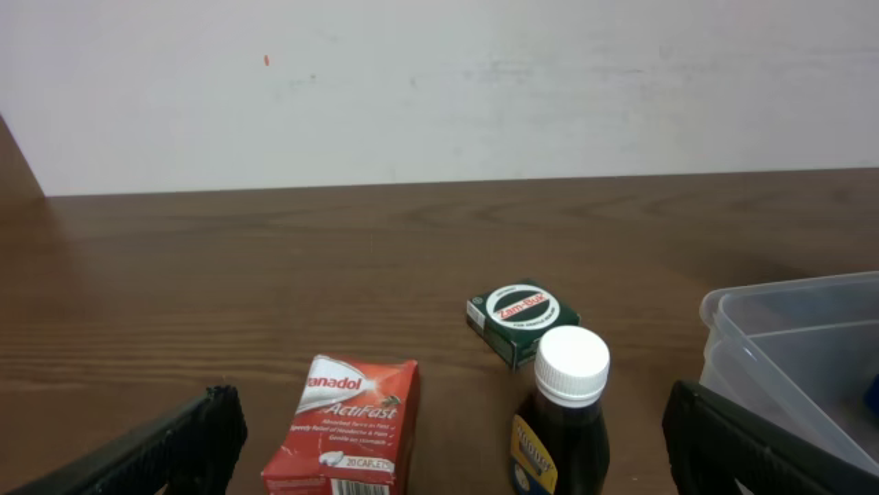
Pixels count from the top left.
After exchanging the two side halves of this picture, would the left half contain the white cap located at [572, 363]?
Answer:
yes
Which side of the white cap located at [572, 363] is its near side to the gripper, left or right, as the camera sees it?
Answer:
left
